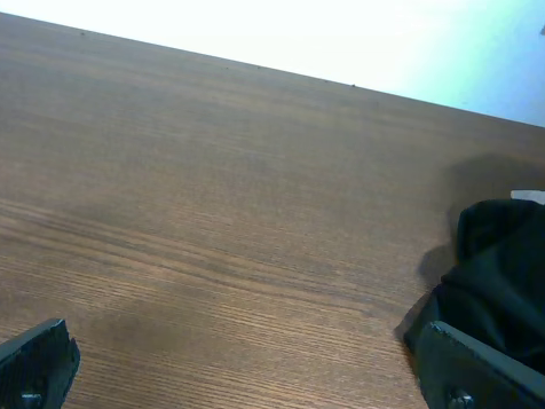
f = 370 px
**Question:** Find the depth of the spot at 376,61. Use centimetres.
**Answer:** 57.3 cm

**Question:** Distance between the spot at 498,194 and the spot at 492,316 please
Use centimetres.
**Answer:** 22.9 cm

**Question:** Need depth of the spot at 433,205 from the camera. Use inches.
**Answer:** 15.8 in

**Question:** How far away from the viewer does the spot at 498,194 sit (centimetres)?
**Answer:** 44.5 cm

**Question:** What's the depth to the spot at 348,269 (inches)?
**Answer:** 12.3 in

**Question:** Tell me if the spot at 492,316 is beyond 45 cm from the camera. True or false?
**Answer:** false

